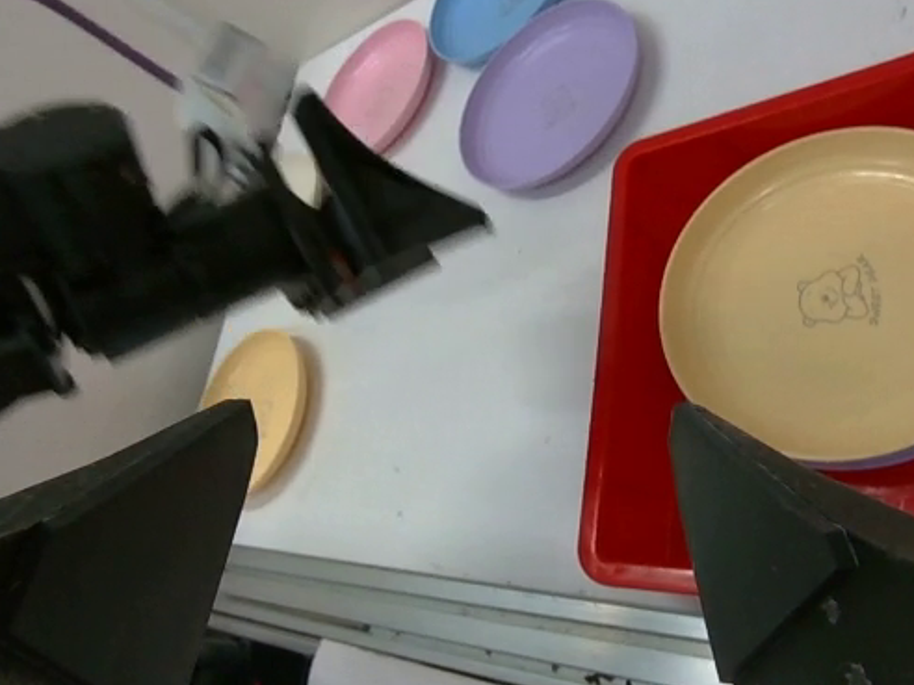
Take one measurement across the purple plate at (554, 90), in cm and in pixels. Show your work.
Real size ~ 19.9 cm
Edges: (473, 174), (629, 17)
Size in pixels = sqrt((629 - 473)**2 + (174 - 17)**2) = 221 px
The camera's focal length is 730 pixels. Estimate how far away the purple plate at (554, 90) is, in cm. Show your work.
Depth = focal length * real size / size in pixels = 730 * 19.9 / 221 = 65.7 cm
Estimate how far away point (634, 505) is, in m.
0.43
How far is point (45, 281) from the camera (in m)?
0.32
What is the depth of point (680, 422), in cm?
14.2
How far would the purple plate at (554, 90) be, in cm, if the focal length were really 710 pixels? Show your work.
Depth = focal length * real size / size in pixels = 710 * 19.9 / 221 = 63.9 cm
